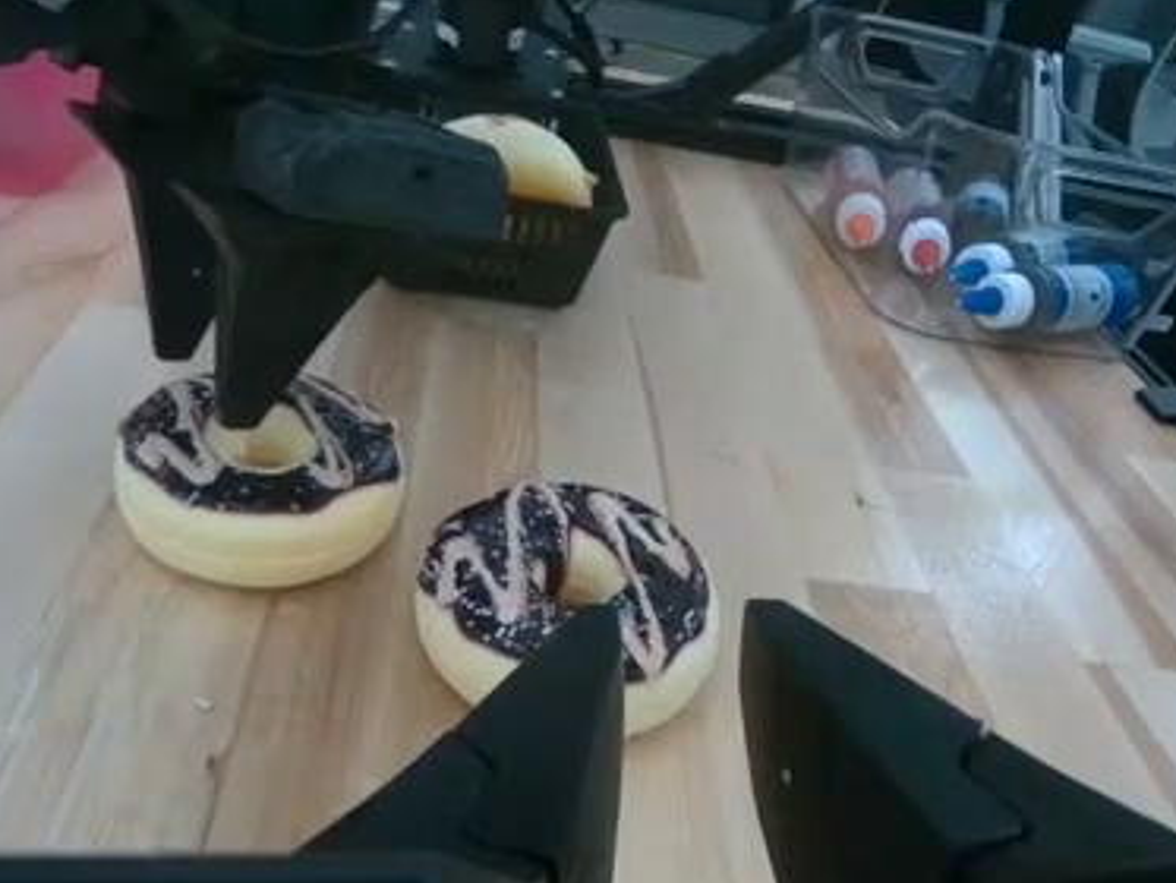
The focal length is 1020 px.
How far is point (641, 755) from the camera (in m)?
0.27
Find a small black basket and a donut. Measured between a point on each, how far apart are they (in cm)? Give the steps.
Small black basket: pixel (534, 266), depth: about 44.7 cm
Donut: pixel (562, 547), depth: about 28.8 cm
Offset across the image: about 11.1 cm
Depth offset = 44.7 - 28.8 = 15.9 cm
Distance = sqrt(offset across the image^2 + depth offset^2) = sqrt(11.1^2 + 15.9^2) = 19.4 cm
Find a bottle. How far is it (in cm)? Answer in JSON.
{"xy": [1067, 298], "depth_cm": 52.9}
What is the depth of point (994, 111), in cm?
70.3
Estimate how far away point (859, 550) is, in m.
0.36
